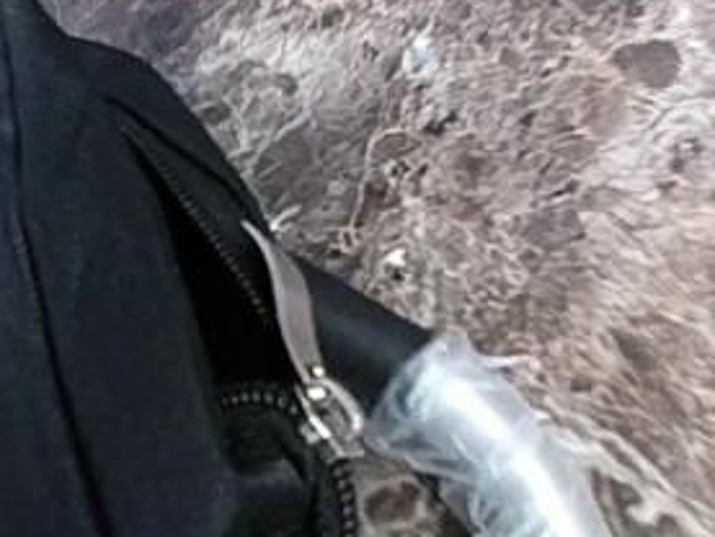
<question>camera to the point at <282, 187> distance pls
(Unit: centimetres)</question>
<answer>Roughly 19.9 cm.</answer>
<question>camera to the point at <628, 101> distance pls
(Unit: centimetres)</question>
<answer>Roughly 19.6 cm.</answer>
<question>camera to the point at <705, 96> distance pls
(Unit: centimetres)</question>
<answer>Roughly 19.3 cm.</answer>
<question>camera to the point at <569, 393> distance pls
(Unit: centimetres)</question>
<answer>Roughly 16.6 cm.</answer>
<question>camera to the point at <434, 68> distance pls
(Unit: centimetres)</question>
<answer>Roughly 20.9 cm.</answer>
